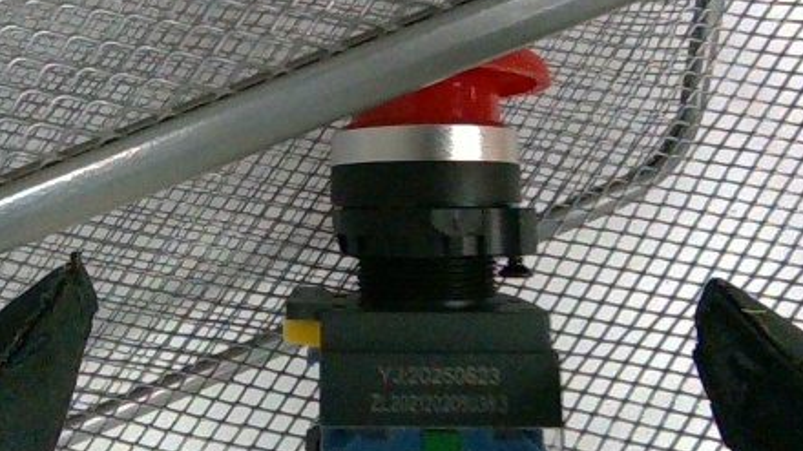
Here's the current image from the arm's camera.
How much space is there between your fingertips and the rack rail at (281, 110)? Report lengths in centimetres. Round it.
3 centimetres.
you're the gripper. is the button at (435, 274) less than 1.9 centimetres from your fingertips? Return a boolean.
True
